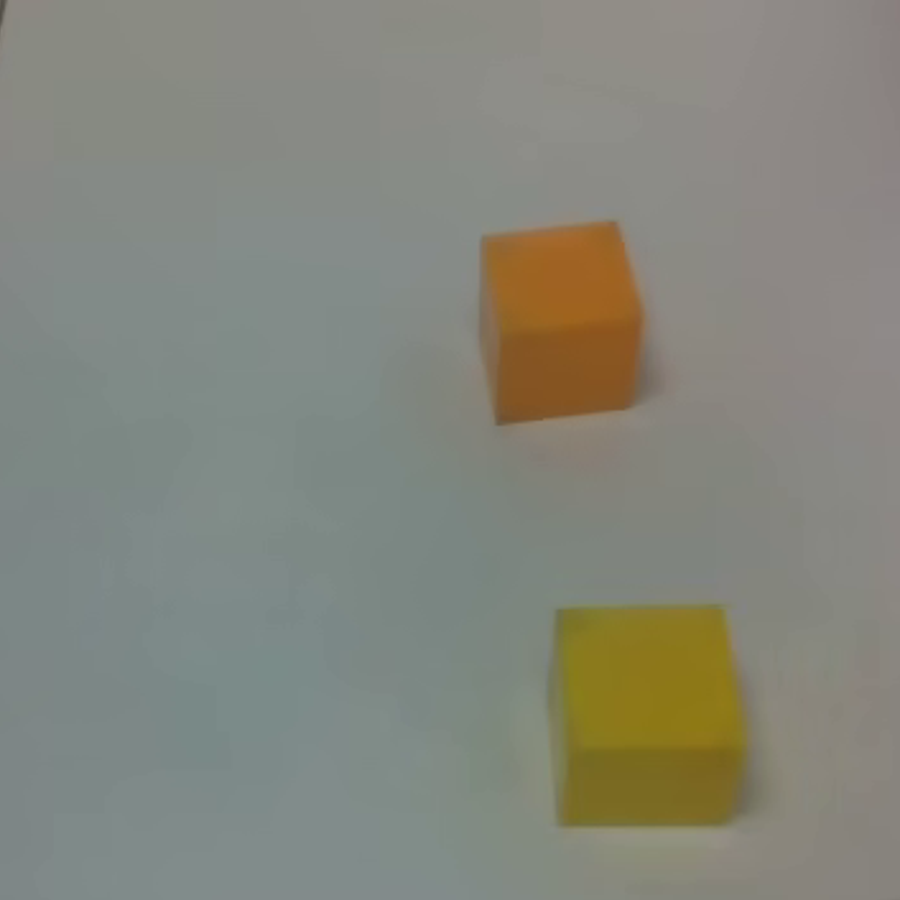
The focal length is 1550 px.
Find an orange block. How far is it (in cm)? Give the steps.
Pixel: (559, 289)
Edges: (550, 231), (573, 414)
Size in the image = √((573 - 550)² + (414 - 231)²) = 184 px
Actual size ≈ 5.1 cm
Distance = focal length · actual size / size in the image = 1550 · 5.1 / 184 = 43.0 cm
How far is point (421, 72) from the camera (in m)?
0.554
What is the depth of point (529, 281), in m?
0.429
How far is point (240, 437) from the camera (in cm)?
45.1
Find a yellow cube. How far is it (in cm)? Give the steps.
Pixel: (643, 674)
Edges: (648, 608), (648, 824)
Size in the image = 824 - 608 = 216 px
Actual size ≈ 5.0 cm
Distance = focal length · actual size / size in the image = 1550 · 5.0 / 216 = 35.9 cm
